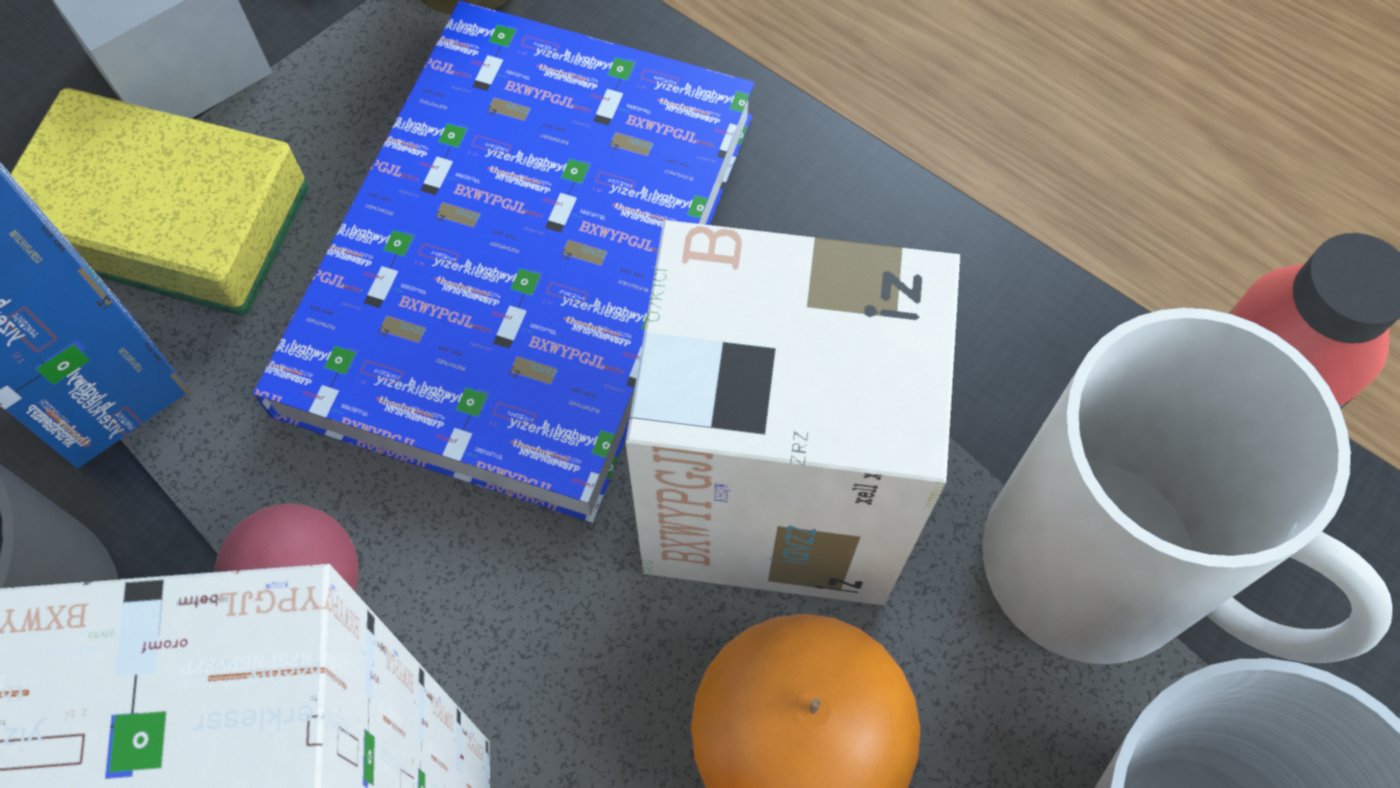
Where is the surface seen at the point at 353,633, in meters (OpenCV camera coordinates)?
(-0.068, 0.047, 0.256)

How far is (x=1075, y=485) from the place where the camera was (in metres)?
0.349

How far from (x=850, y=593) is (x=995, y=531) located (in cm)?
5.3

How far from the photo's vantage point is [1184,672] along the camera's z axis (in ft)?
1.431

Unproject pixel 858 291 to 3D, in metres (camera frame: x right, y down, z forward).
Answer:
(0.043, -0.028, 0.355)

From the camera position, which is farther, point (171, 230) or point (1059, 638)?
point (171, 230)

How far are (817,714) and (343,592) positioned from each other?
16.4 centimetres

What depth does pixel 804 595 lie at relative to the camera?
447 millimetres

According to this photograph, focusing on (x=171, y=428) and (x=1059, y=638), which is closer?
(x=1059, y=638)

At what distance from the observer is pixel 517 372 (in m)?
0.457

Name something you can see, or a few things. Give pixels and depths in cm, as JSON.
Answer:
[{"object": "box", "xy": [790, 409], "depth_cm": 34.1}, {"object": "book", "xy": [508, 259], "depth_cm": 47.5}]

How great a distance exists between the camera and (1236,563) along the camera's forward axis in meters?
0.333

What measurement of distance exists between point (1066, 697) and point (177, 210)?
0.358 m

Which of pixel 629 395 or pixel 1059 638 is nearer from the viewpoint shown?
pixel 1059 638

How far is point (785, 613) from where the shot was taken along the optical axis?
0.444m

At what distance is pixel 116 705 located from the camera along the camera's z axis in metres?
0.230

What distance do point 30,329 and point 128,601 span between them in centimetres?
19.8

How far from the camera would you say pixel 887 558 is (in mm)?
397
